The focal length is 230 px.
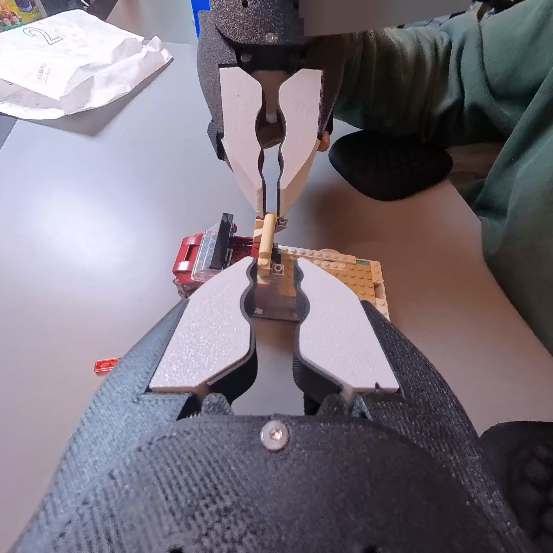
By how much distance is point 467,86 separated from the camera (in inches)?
10.95

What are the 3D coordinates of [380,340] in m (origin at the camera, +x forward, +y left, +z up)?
(0.077, -0.034, -0.021)

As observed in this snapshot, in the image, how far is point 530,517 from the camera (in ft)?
0.463

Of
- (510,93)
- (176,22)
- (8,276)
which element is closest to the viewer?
(8,276)

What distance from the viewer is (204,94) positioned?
0.485ft

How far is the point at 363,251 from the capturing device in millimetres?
254

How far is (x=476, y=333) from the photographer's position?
22.3 centimetres

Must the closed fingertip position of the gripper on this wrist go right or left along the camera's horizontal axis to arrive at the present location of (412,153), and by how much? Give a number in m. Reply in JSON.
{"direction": "right", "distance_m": 0.195}

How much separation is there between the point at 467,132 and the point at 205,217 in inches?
14.60

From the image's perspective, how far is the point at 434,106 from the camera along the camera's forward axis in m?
0.298

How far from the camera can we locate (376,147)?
32.7cm

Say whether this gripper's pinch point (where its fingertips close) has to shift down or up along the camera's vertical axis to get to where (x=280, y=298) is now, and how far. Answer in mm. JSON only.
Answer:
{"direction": "down", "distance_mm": 26}

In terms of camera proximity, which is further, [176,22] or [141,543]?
[176,22]

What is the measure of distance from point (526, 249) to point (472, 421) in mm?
183

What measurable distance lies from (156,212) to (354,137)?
0.285 m

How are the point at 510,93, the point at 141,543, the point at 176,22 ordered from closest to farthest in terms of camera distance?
the point at 141,543 → the point at 510,93 → the point at 176,22

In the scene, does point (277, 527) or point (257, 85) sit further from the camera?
point (257, 85)

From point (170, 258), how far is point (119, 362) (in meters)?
0.162

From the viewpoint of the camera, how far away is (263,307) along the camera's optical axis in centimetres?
18.6

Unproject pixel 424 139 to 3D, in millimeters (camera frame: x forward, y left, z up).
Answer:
(338, -216, 200)

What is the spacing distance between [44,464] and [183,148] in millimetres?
320

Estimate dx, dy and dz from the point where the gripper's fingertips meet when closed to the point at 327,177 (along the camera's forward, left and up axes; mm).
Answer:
(166, -68, 124)

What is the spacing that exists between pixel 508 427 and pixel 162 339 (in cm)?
25.3

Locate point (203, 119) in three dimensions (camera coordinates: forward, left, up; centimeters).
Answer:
(33.6, 10.6, 22.7)

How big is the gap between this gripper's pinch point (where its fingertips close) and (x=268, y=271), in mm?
9

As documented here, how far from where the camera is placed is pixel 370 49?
0.240 m

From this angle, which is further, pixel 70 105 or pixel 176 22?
pixel 176 22
